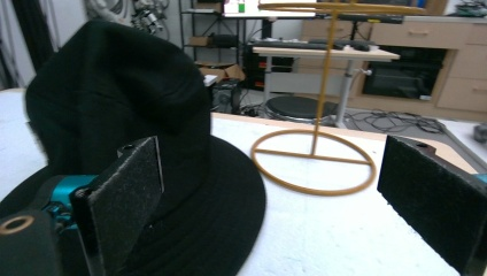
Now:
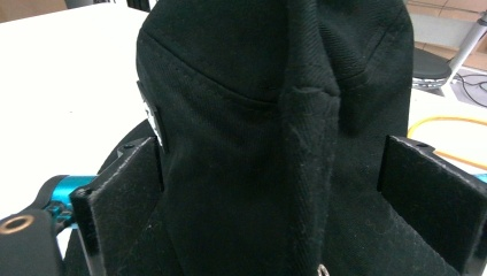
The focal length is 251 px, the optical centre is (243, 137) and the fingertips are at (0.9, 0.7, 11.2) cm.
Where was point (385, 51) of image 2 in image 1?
[185, 87]
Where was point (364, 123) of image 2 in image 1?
[179, 126]
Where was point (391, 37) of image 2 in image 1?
[188, 80]
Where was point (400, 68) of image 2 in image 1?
[192, 95]
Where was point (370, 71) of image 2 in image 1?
[172, 97]
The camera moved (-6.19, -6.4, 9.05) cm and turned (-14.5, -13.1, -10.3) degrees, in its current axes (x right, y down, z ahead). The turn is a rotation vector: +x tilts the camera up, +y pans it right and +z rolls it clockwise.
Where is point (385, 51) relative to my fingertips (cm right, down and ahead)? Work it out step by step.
Same point in image 1: (185, 87)
Lens distortion: small
Corrected for the turn = (185, 87) rotated by (14.5, 13.1, 10.3) degrees = (257, 13)
Disparity in x = 257 - 385 = -128 px
Pixels from centre = 257 - 243 = 14 px
Depth = (focal length * move right - pixels from centre * move ahead) / disparity = (251 * (-6.19) - 14 * 9.05) / (-128) = (-1553.69 - 126.7) / (-128) = -1680.39 / (-128) = 13.1 cm
Right of the camera = (x - centre x) * depth / focal length = (385 - 243) * 13.1 / 251 = 7.4 cm
Down from the camera = (y - centre y) * depth / focal length = (51 - 137) * 13.1 / 251 = -4.5 cm
Offset = (right, down, depth) - fingertips = (7.4, -4.5, 13.1) - (0.9, 0.7, 11.2) = (6.5, -5.2, 1.9) cm
Would the fingertips close on that exact spot? no
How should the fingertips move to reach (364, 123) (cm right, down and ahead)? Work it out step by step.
Same point in image 1: (179, 126)
Lens distortion: small
Corrected for the turn = (179, 126) rotated by (14.5, 13.1, 10.3) degrees = (245, 55)
Disparity in x = 245 - 364 = -119 px
Pixels from centre = 245 - 243 = 2 px
Depth = (focal length * move right - pixels from centre * move ahead) / disparity = (251 * (-6.19) - 2 * 9.05) / (-119) = (-1553.69 - 18.1) / (-119) = -1571.79 / (-119) = 13.2 cm
Right of the camera = (x - centre x) * depth / focal length = (364 - 243) * 13.2 / 251 = 6.4 cm
Down from the camera = (y - centre y) * depth / focal length = (123 - 137) * 13.2 / 251 = -0.7 cm
Offset = (right, down, depth) - fingertips = (6.4, -0.7, 13.2) - (0.9, 0.7, 11.2) = (5.5, -1.4, 2.0) cm
Would the fingertips close on that exact spot? no
